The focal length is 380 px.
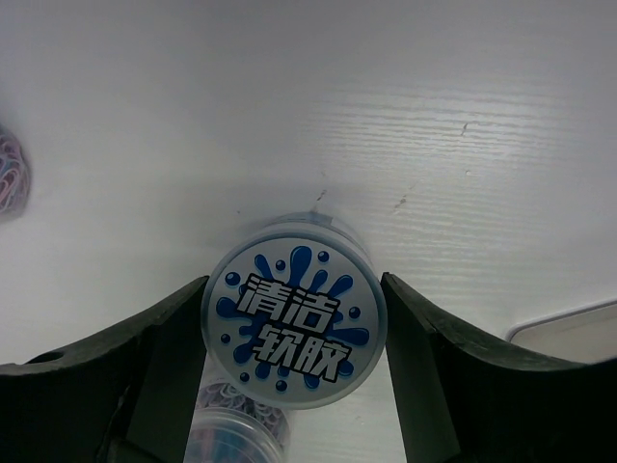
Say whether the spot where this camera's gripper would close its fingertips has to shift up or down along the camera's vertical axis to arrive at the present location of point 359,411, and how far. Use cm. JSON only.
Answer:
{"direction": "down", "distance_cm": 7.7}

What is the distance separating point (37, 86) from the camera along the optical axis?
195 millimetres

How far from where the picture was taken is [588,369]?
1.60 inches

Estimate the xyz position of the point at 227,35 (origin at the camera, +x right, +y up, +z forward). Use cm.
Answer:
(-4.1, 9.8, 18.6)

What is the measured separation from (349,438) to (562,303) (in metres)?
0.133

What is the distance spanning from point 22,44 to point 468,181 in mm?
236

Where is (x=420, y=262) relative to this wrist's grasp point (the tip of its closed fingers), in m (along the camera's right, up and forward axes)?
(0.061, 0.005, 0.045)

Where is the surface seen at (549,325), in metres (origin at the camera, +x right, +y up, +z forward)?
(0.123, -0.047, 0.194)

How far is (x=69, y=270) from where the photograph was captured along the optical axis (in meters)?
0.207

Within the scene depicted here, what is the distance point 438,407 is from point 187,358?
71mm

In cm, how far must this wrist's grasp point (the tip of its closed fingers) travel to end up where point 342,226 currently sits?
5.6

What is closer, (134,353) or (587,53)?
(134,353)

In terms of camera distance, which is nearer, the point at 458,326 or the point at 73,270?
the point at 458,326

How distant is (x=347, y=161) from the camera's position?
0.190 metres

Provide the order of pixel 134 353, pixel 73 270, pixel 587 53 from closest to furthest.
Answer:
pixel 134 353 → pixel 587 53 → pixel 73 270

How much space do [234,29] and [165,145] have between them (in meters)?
0.067

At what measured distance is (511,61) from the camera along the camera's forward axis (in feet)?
0.586

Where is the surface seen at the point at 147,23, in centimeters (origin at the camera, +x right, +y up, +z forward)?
(-8.1, 10.5, 18.8)

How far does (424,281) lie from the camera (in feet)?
0.640

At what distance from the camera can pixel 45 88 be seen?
0.195 metres

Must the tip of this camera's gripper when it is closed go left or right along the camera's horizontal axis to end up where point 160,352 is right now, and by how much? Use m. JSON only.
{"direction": "left", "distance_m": 0.032}

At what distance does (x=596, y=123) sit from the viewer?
180 mm

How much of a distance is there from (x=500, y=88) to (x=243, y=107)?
0.410 feet

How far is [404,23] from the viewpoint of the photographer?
7.08 inches

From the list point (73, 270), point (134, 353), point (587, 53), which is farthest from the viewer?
point (73, 270)

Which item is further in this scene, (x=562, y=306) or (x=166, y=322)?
(x=562, y=306)

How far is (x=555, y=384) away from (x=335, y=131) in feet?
0.526
